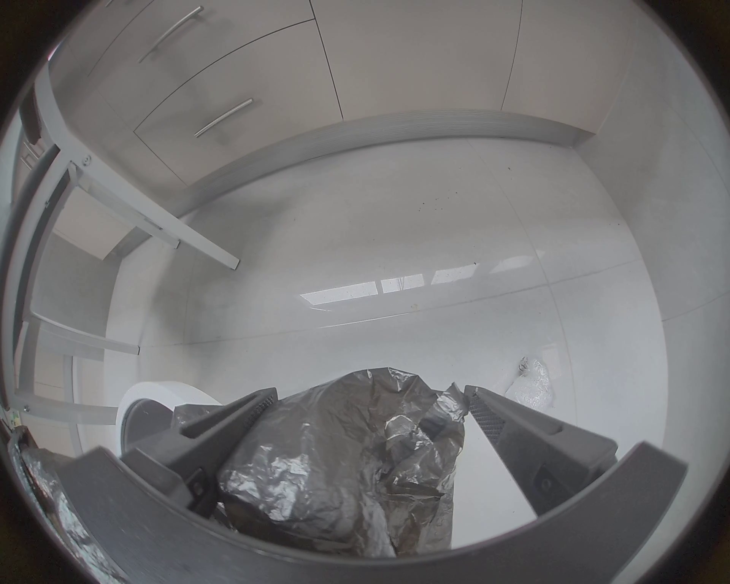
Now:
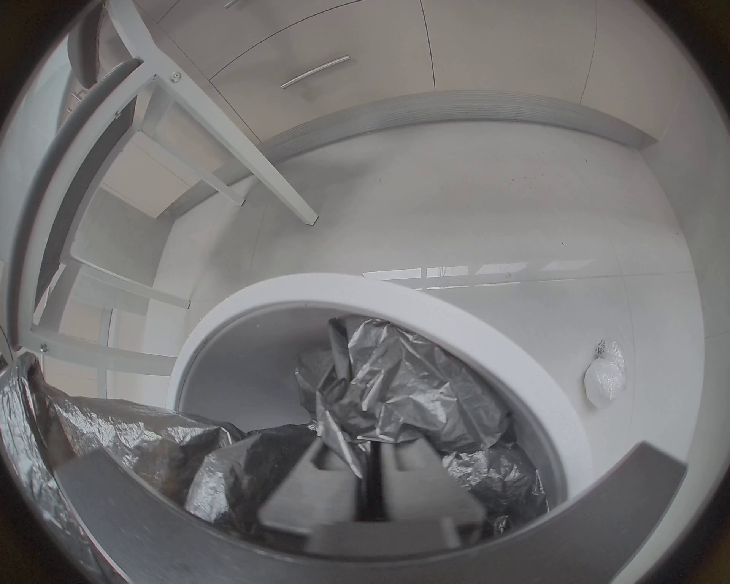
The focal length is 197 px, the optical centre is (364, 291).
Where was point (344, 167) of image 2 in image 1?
[264, 206]
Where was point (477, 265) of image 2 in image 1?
[382, 298]
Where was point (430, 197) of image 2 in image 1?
[338, 232]
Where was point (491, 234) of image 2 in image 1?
[396, 264]
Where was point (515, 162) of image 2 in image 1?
[427, 183]
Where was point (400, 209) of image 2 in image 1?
[311, 248]
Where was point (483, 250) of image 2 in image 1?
[387, 282]
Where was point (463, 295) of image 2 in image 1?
[369, 330]
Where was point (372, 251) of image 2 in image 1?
[286, 293]
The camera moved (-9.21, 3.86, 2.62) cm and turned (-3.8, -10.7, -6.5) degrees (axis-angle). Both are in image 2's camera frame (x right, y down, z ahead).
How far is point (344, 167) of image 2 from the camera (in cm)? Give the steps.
Match in image 1: (264, 206)
Lens distortion: too large to triangulate
Depth ~ 44.2 cm
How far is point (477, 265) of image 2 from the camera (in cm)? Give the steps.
Match in image 1: (382, 298)
Lens distortion: too large to triangulate
Depth ~ 28.8 cm
